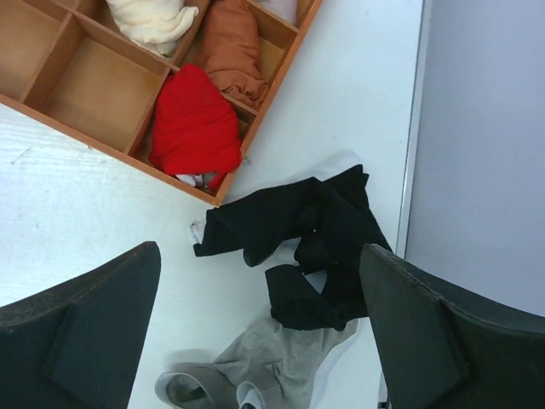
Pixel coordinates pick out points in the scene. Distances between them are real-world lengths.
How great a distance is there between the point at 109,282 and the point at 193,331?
29.2cm

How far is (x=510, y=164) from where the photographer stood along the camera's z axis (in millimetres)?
339

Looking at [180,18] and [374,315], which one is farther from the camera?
[180,18]

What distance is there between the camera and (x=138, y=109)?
13.56 inches

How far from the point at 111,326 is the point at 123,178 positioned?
10.65 inches

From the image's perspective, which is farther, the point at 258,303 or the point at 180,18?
the point at 258,303

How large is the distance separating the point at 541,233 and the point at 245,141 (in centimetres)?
25.9

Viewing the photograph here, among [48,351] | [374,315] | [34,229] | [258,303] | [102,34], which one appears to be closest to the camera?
[48,351]

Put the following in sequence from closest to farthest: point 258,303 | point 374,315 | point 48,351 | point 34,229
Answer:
point 48,351
point 374,315
point 34,229
point 258,303

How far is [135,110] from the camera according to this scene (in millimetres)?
344

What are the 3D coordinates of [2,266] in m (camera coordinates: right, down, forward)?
(-0.242, 0.055, 0.323)

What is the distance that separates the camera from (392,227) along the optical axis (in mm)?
417

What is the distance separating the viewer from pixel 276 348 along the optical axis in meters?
0.34

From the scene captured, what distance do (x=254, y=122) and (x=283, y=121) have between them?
6.5 centimetres

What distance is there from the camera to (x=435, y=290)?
0.299ft

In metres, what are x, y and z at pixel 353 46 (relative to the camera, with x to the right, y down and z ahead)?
(0.088, -0.170, 0.398)

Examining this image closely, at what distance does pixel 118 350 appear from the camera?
10.5cm

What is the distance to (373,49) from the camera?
0.40 meters

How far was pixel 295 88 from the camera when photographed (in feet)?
1.26

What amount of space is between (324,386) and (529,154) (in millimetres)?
308

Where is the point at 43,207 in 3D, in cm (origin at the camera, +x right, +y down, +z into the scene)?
(-20.8, 0.3, 32.9)

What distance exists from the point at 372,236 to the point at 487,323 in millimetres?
277

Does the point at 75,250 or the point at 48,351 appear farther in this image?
the point at 75,250
